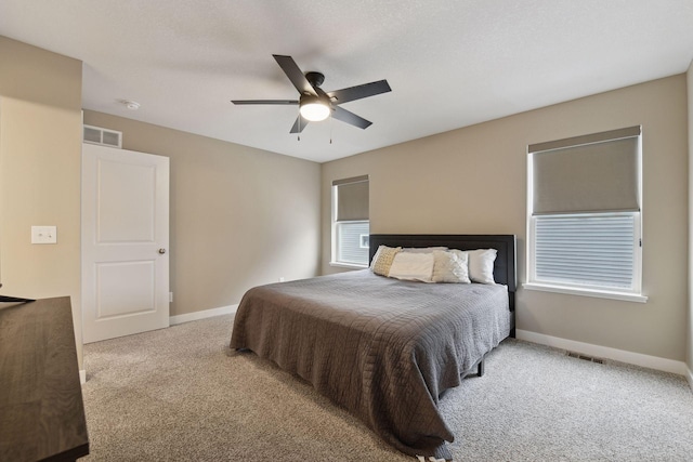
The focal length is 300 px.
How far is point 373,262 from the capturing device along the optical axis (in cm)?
405

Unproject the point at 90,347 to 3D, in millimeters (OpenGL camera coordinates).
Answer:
(-2480, -1132, -2918)

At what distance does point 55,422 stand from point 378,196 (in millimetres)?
4250

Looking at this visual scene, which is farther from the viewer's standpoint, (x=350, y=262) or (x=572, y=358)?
(x=350, y=262)

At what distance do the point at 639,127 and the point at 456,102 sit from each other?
153cm

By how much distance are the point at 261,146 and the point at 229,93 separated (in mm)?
1651

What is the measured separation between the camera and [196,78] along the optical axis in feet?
8.34

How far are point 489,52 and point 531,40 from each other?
0.83 feet

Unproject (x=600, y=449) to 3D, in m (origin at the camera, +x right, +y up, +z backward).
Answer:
(1.35, -1.17, -1.61)

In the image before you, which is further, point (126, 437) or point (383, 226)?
point (383, 226)

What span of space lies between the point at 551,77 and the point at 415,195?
197 centimetres

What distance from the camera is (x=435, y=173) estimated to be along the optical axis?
392 centimetres

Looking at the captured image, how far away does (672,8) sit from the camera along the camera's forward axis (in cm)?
175

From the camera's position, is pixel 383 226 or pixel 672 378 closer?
pixel 672 378

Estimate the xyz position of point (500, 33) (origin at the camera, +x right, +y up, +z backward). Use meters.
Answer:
(1.01, 1.29, -1.97)

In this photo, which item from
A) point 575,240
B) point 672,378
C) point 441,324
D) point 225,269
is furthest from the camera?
point 225,269

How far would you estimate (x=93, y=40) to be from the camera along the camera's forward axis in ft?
6.83

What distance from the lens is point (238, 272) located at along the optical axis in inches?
172

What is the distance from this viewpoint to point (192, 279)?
3910 millimetres

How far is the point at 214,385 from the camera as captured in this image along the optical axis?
2.24m

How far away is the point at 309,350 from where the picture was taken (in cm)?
212

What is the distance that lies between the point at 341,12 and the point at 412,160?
2578mm

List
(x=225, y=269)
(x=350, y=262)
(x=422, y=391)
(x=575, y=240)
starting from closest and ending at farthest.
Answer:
(x=422, y=391)
(x=575, y=240)
(x=225, y=269)
(x=350, y=262)
